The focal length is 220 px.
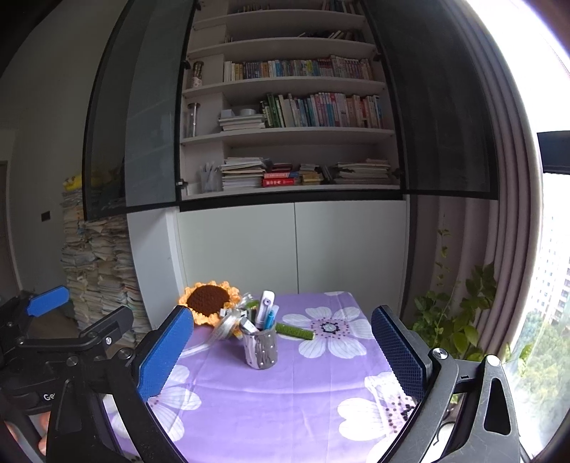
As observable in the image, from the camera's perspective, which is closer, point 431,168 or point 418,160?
point 431,168

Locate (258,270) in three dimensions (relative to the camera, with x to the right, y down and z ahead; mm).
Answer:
(-103, 114, 929)

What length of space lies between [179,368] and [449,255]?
3.077 ft

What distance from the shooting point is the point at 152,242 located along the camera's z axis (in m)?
0.839

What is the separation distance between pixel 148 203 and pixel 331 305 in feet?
2.303

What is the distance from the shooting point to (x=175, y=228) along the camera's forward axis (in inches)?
34.70

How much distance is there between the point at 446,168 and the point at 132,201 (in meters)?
1.065

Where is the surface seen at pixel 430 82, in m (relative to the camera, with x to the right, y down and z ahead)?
(0.559, -0.608, 0.517)

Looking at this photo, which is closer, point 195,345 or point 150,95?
point 195,345

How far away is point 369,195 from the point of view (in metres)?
0.884

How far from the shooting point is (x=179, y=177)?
33.64 inches

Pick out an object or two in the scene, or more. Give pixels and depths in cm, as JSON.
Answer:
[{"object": "green ruler", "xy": [295, 331], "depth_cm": 49.8}, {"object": "pen holder", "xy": [260, 347], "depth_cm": 38.2}]

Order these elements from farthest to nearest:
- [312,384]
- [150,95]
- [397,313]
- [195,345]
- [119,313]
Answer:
[397,313] → [150,95] → [195,345] → [312,384] → [119,313]

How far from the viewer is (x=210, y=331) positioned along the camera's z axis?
20.78 inches

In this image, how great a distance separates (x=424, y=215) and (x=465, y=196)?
347mm

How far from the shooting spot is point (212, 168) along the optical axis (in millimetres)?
882

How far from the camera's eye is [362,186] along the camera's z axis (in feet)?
2.869

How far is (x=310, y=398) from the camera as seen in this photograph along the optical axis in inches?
12.21
